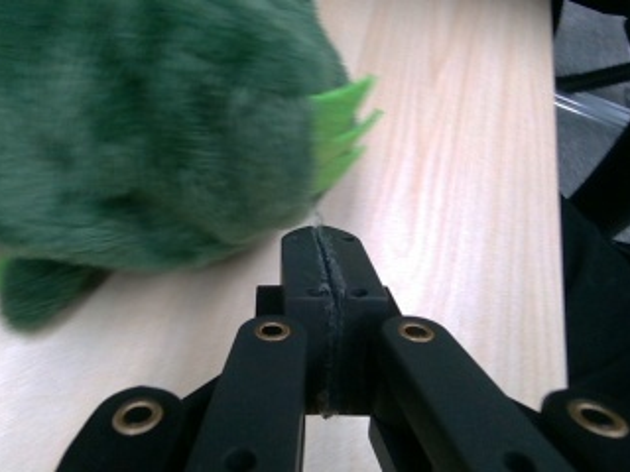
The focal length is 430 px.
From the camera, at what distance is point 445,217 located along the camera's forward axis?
0.185m

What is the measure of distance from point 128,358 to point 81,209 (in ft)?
0.163

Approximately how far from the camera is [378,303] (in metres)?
0.079

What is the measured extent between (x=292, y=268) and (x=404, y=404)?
3.4 cm

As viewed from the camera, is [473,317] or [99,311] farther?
[473,317]

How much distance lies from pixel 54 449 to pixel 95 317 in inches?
1.51

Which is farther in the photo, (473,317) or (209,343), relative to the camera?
(473,317)

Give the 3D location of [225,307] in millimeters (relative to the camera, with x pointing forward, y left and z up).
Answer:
(144, 31, -25)

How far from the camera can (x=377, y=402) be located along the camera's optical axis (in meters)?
0.076

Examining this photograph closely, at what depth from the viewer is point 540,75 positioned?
0.244m

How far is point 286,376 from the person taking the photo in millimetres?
61

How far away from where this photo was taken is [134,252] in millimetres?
119

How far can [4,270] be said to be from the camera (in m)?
0.127

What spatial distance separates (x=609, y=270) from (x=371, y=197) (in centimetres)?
20.1

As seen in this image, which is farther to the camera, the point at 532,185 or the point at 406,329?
the point at 532,185

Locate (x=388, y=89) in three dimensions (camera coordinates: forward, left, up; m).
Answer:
(0.210, -0.035, 0.071)

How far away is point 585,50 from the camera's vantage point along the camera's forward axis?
4.296 feet
